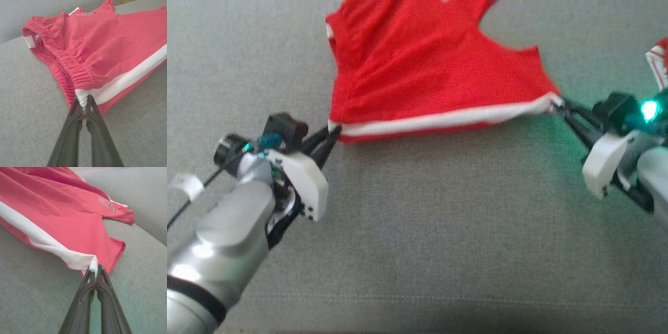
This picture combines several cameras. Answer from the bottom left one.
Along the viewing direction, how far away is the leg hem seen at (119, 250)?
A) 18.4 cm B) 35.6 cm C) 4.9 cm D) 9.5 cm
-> A
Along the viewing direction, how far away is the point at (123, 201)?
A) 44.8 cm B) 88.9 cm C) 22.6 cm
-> A
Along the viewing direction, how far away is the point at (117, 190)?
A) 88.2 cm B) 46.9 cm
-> B
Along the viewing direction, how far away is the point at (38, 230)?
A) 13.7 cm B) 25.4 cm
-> A
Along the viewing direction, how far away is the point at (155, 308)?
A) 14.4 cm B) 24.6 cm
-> A
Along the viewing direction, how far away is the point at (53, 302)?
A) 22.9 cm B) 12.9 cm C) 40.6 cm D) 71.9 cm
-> B
